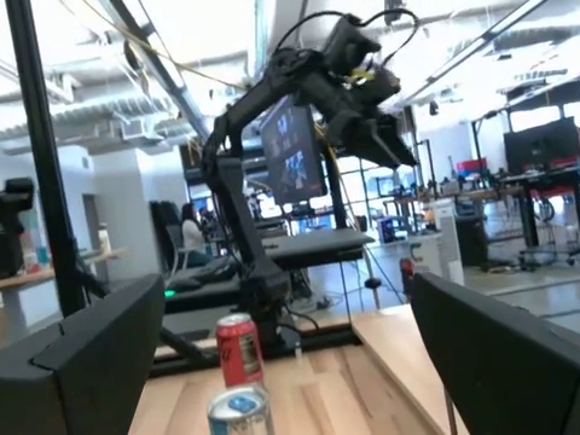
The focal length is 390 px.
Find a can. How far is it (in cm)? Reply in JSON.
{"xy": [241, 361], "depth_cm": 59.8}
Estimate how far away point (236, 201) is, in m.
0.773
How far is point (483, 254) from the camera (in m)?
4.486
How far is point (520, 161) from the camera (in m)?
4.276
